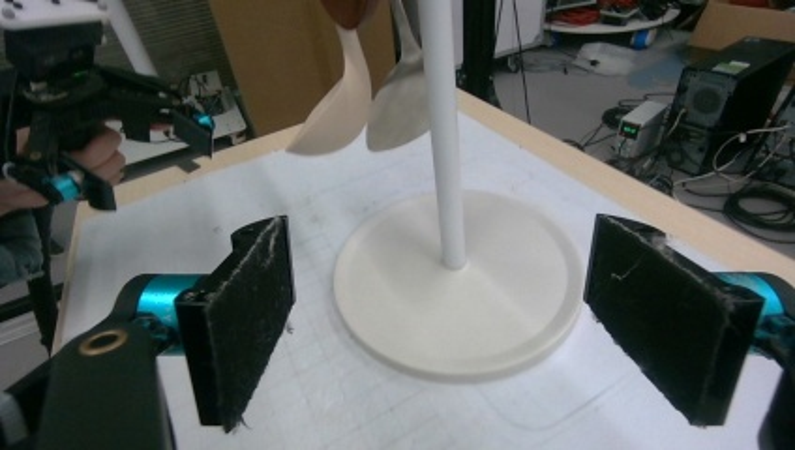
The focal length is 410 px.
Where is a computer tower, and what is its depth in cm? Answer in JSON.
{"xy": [730, 85], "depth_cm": 123.6}
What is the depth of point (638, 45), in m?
2.44
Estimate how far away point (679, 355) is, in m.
0.07
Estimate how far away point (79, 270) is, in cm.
41.6
